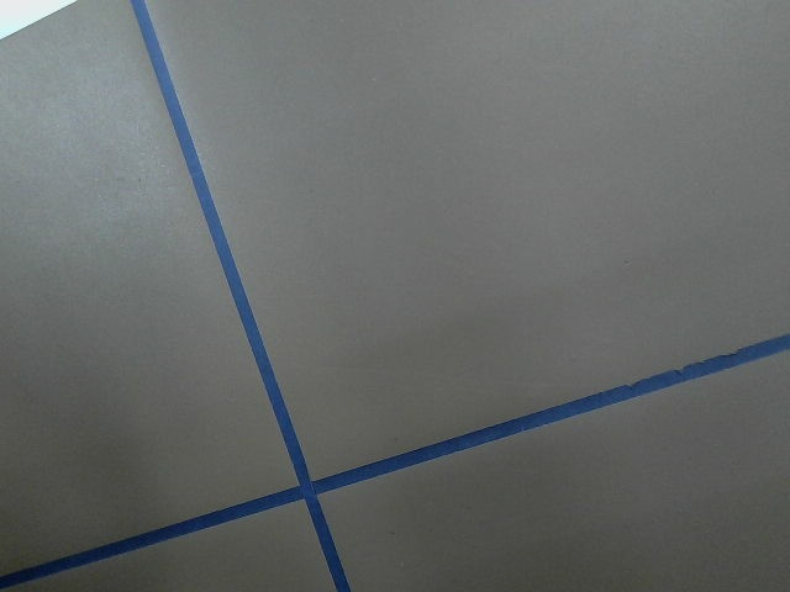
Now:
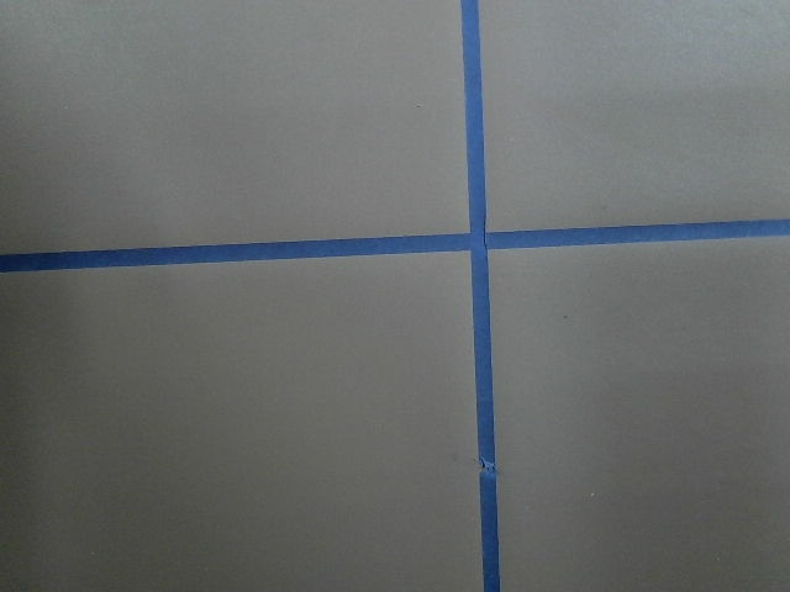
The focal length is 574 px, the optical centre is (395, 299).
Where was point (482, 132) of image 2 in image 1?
[285, 406]
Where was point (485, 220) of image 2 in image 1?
[308, 472]
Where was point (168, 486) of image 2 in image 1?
out of view
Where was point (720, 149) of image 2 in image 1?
[474, 366]
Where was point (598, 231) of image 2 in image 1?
[397, 458]
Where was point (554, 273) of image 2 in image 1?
[374, 500]
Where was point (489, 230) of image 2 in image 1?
[313, 478]
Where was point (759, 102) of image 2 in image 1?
[495, 319]
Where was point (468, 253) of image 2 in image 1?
[303, 501]
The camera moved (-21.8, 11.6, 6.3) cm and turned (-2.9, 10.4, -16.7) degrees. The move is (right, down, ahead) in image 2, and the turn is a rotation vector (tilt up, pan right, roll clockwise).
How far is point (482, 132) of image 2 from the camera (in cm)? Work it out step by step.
In image 1: (285, 406)
Lens distortion: small
With the camera's turn undone = (285, 406) rotated by (2.9, -10.4, 16.7) degrees = (151, 328)
Parallax in x = 151 - 482 = -331 px
Pixels from centre = 151 - 395 = -244 px
Depth = (focal length * move right - pixels from centre * move ahead) / parallax = (574 * (-21.8) - (-244) * 6.3) / (-331) = (-12513.2 - (-1537.2)) / (-331) = -10976 / (-331) = 33.2 cm
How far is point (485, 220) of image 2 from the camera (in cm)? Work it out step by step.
In image 1: (308, 472)
Lens distortion: small
With the camera's turn undone = (308, 472) rotated by (2.9, -10.4, 16.7) degrees = (156, 400)
Parallax in x = 156 - 485 = -329 px
Pixels from centre = 156 - 395 = -239 px
Depth = (focal length * move right - pixels from centre * move ahead) / parallax = (574 * (-21.8) - (-239) * 6.3) / (-329) = (-12513.2 - (-1505.7)) / (-329) = -11007.5 / (-329) = 33.5 cm
